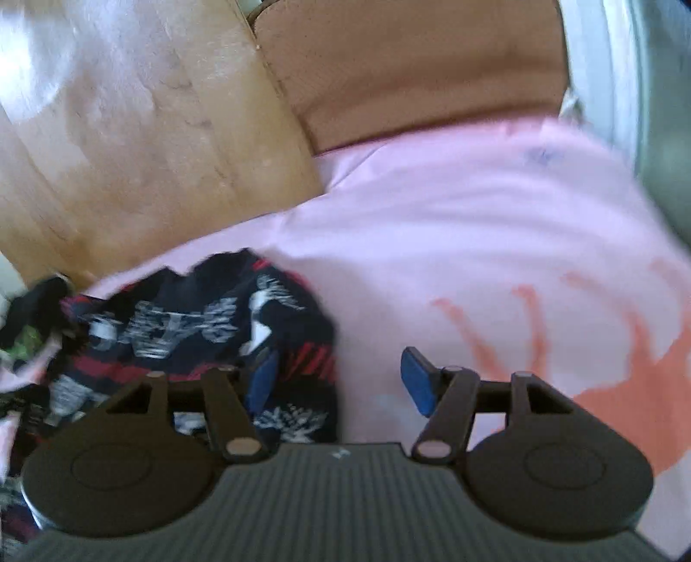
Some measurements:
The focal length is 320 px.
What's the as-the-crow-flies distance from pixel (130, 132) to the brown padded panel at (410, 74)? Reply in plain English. Looks like 351mm.
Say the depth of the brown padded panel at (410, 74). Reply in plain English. The depth is 301mm.
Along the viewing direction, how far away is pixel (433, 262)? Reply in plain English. 210mm, roughly.
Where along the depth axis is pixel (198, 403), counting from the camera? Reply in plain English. 81mm from the camera.
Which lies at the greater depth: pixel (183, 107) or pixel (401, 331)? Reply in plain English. I'd go with pixel (183, 107).
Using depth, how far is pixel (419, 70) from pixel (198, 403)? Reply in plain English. The distance is about 384mm.
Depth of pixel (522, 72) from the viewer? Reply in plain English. About 290mm from the camera.
